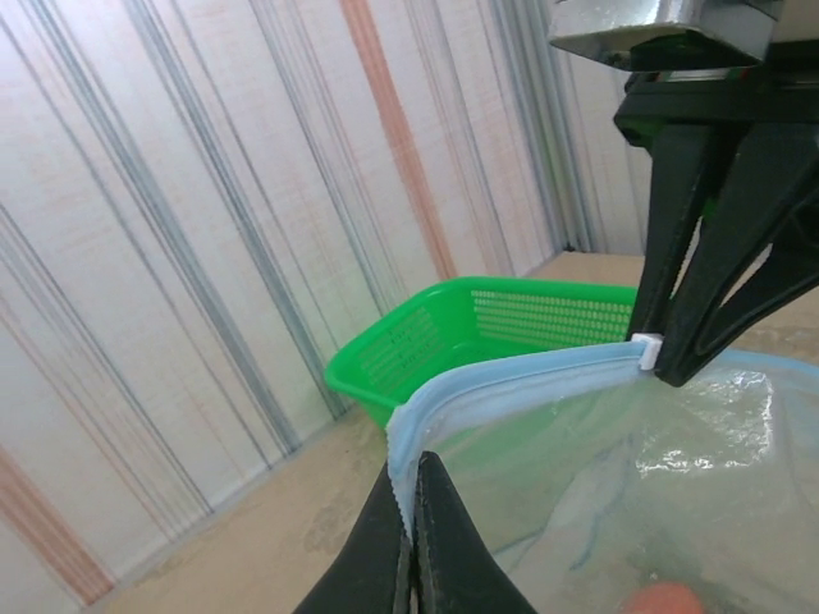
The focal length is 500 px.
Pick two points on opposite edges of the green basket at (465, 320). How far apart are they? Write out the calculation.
True size ≈ 33.2 cm
Edges: (328, 384), (602, 286)
Apparent size = √((602 − 328)² + (384 − 286)²) = 291 px
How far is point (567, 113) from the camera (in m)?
0.856
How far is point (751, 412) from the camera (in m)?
0.167
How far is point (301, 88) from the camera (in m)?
0.637
